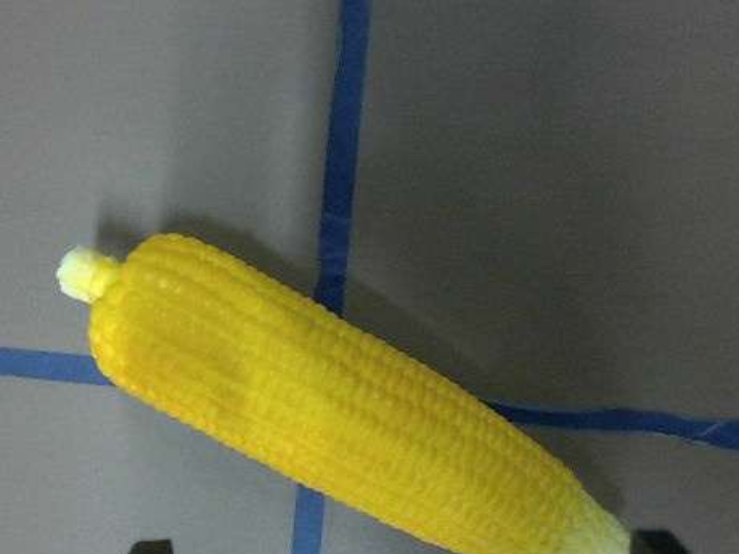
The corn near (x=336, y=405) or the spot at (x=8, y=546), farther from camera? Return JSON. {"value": "spot at (x=8, y=546)"}
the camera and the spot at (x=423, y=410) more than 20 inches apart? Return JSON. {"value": false}
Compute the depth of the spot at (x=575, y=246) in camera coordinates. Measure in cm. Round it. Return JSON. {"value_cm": 27}
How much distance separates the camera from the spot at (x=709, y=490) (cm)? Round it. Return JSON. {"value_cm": 28}
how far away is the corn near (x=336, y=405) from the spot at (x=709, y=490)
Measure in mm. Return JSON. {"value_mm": 153}
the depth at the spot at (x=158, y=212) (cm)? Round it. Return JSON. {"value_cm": 27}
